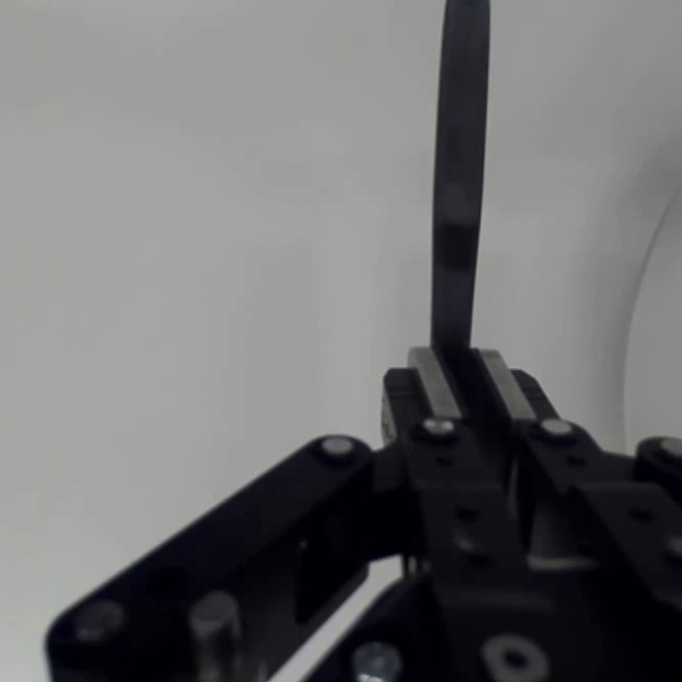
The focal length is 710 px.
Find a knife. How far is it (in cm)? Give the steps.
Location: (462, 136)
Edges: (433, 170), (483, 172)
Size in pixels = √((483 − 433)² + (172 − 170)²) = 50 px
Physical size ≈ 1.1 cm
Depth = focal length × physical size / size in pixels = 710 × 1.1 / 50 = 15.6 cm
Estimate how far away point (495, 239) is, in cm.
22.7
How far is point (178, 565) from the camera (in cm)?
9.1
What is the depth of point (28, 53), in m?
0.29
